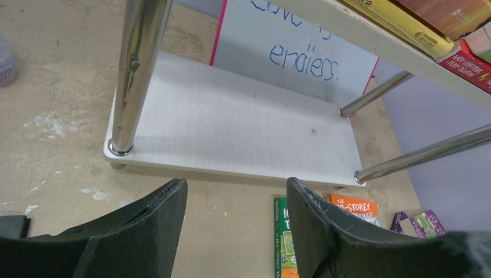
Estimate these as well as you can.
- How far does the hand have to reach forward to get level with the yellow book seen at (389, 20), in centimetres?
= 7.2
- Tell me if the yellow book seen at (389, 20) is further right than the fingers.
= Yes
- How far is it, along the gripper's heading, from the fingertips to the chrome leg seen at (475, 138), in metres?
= 0.161
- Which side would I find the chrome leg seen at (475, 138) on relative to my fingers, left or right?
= right
